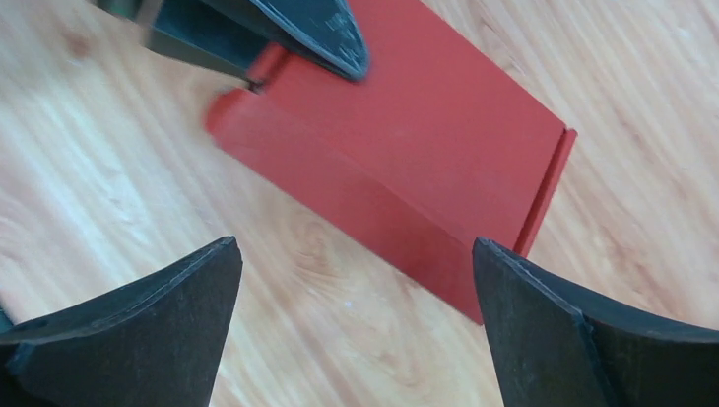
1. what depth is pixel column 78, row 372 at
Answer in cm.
approx. 6.4 centimetres
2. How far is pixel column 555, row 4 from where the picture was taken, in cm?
approx. 35.1 centimetres
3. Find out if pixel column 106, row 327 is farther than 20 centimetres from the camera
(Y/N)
N
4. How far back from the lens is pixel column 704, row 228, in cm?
approx. 36.8 centimetres
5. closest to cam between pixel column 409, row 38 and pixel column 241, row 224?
pixel column 409, row 38
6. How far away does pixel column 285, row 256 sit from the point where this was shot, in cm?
approx. 27.9 centimetres
